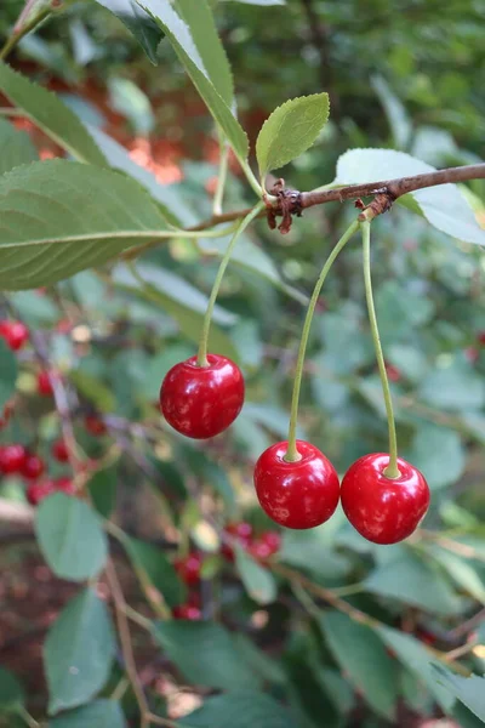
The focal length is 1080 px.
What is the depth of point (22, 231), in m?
0.206
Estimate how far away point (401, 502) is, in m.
0.210
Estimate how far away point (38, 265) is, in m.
0.215
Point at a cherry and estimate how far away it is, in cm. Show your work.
Position in the image: (383, 499)
Edge pixels: (351, 466), (415, 528)
Span in pixels = sqrt((415 - 351)^2 + (528 - 466)^2) = 89 px
Physical span ≈ 1.7 cm
Depth = focal length * physical span / span in pixels = 1080 * 1.7 / 89 = 20.6 cm
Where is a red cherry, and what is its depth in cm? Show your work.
Position in the image: (296, 485)
Edge pixels: (261, 455), (330, 516)
Span in pixels = sqrt((330 - 261)^2 + (516 - 455)^2) = 92 px
Physical span ≈ 1.8 cm
Depth = focal length * physical span / span in pixels = 1080 * 1.8 / 92 = 21.1 cm
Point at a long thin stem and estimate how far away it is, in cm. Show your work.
Position in the image: (378, 352)
Edge pixels: (361, 223), (395, 476)
Span in pixels = sqrt((395 - 361)^2 + (476 - 223)^2) = 255 px
Physical span ≈ 5.0 cm
Depth = focal length * physical span / span in pixels = 1080 * 5.0 / 255 = 21.2 cm
